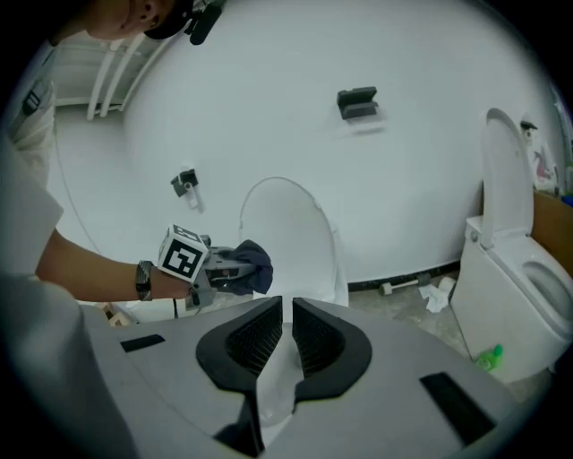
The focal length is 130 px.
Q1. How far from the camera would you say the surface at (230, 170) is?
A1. 719 mm

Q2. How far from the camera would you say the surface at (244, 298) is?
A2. 1096 mm

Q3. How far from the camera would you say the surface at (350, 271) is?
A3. 787 mm

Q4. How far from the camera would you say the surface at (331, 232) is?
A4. 394 mm

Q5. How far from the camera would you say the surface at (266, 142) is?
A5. 616 mm

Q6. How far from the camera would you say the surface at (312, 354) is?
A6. 74 mm

